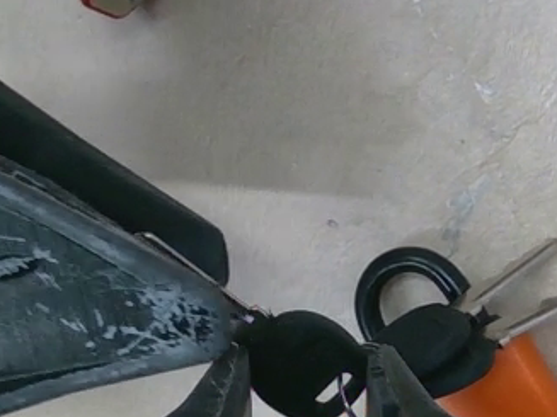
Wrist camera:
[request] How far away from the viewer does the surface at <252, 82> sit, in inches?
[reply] 8.2
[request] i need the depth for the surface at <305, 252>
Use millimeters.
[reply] 207
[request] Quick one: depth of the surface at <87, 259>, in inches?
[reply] 4.9
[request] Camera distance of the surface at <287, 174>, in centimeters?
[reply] 20.7
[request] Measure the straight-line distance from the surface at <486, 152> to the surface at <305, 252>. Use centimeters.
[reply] 5.7
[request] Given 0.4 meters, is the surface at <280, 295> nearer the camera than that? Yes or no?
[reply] yes
